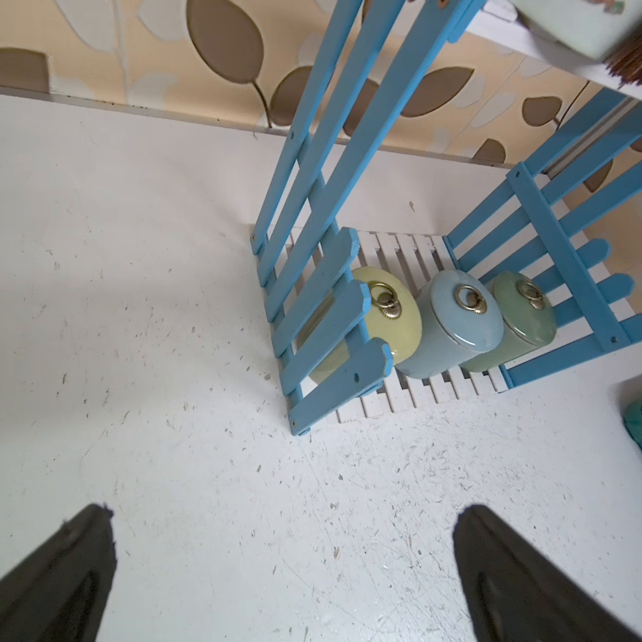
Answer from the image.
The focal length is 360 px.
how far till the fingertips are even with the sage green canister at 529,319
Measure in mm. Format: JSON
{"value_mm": 247}
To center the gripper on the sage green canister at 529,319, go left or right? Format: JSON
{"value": "right"}
